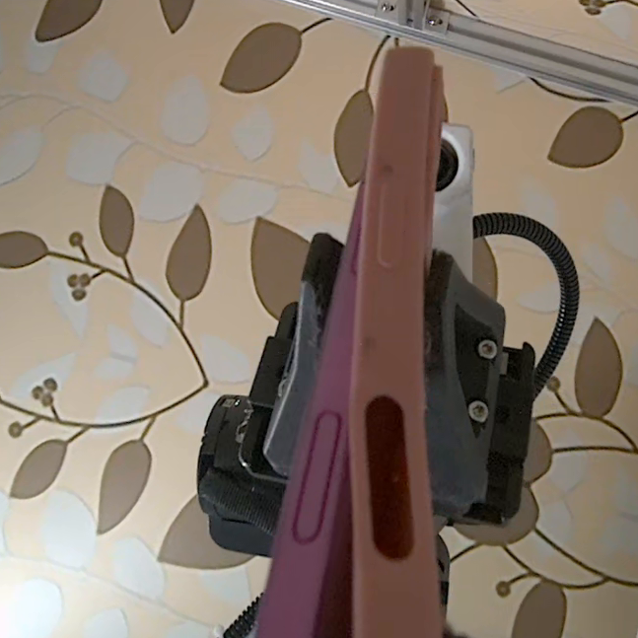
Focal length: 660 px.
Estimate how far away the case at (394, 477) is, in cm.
8.6
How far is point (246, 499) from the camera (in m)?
0.328
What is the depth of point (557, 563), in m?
0.762
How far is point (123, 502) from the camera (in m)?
0.790
